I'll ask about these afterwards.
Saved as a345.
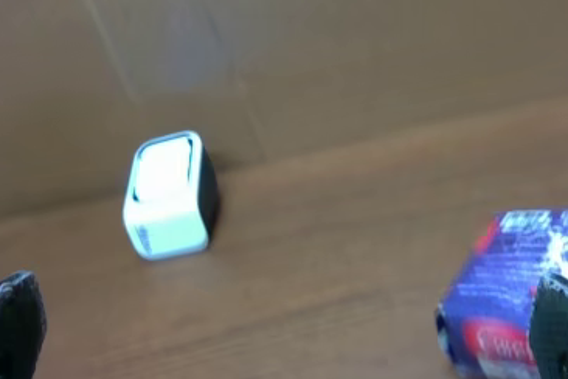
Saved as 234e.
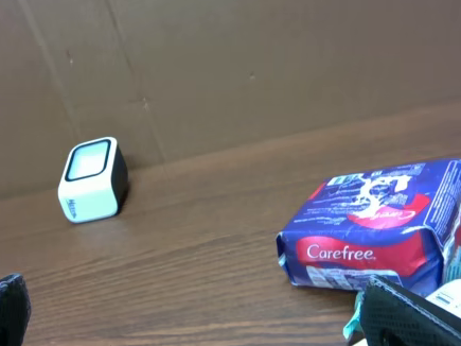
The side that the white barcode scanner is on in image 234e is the left.
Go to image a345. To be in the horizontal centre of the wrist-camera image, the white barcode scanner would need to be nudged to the right.
